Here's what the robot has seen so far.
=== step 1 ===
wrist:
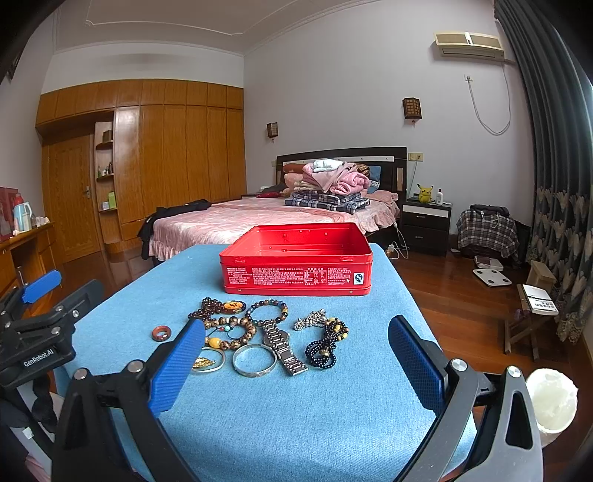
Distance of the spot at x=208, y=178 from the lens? ~132.7 inches
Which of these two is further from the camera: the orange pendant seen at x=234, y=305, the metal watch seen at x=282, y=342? the orange pendant
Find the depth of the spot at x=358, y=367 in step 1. ~8.1 inches
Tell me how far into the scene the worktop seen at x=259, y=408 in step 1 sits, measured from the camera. ~6.5 inches
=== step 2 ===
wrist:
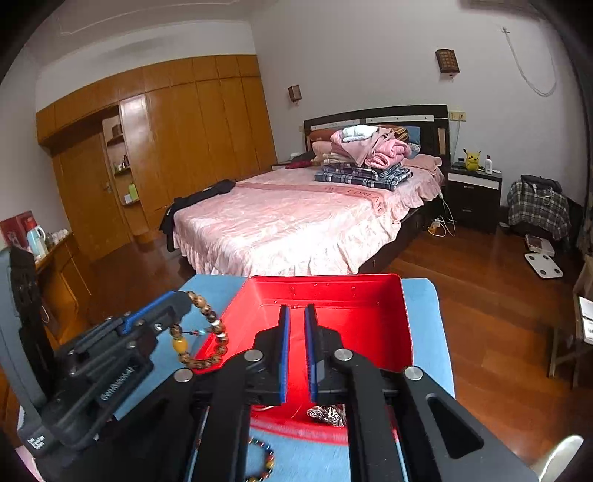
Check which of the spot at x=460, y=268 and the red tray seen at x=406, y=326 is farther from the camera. the spot at x=460, y=268
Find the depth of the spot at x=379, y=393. ~2.3 inches
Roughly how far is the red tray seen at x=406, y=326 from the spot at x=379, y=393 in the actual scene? ~8.0 inches
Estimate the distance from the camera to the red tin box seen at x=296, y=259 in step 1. ~13.3 inches
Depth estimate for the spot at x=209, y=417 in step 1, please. ~5.9 inches
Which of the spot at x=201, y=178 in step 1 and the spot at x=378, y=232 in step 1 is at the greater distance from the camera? the spot at x=201, y=178 in step 1
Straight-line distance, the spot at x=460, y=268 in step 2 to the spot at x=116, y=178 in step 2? ~151.6 inches
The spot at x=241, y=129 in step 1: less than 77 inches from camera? no
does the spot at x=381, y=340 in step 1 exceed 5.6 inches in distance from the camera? yes
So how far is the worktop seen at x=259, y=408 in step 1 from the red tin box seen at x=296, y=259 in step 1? ~8.5 inches
